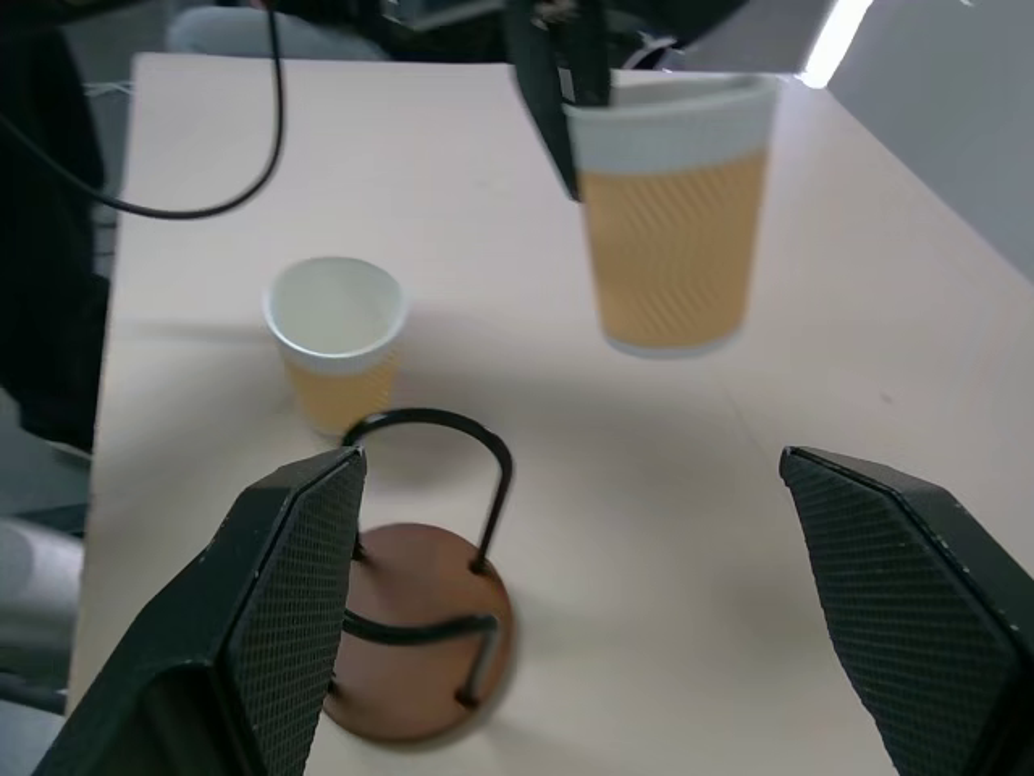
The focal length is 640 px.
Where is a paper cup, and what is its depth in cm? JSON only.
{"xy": [669, 160], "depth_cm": 19.0}
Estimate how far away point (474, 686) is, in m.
0.276
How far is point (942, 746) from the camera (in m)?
0.068
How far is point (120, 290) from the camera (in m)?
0.421
